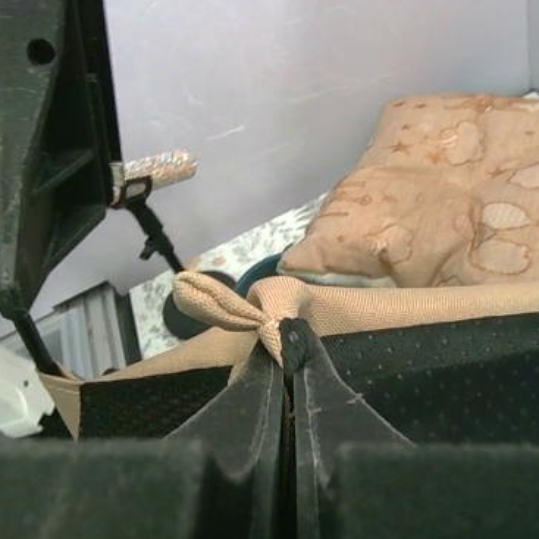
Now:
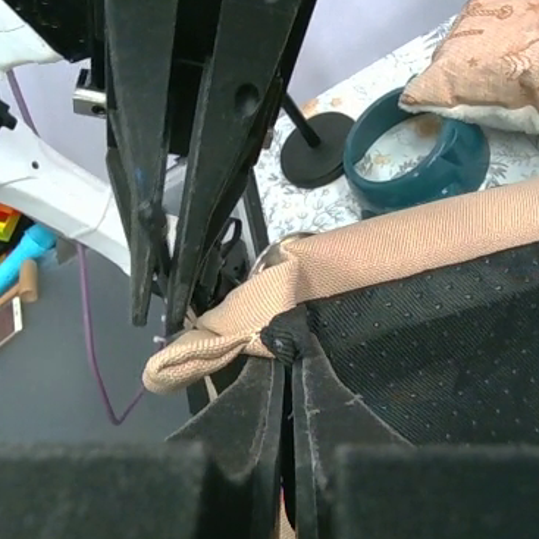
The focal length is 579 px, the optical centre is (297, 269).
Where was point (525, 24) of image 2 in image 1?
[381, 211]
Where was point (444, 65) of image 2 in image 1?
[316, 239]
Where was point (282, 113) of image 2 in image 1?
[166, 268]
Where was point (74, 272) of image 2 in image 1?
out of view
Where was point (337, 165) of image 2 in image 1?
hidden
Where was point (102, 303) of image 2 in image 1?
out of view
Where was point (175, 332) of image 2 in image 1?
hidden
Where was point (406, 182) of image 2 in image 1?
hidden
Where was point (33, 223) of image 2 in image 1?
out of view
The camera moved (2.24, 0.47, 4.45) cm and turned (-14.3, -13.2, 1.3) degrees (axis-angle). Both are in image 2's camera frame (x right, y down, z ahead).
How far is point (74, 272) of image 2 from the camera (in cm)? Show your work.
Same point in image 1: out of view, so can't triangulate
Depth ≈ 90.9 cm
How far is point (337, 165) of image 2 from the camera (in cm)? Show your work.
Same point in image 1: hidden, so can't triangulate
Depth ≈ 71.4 cm
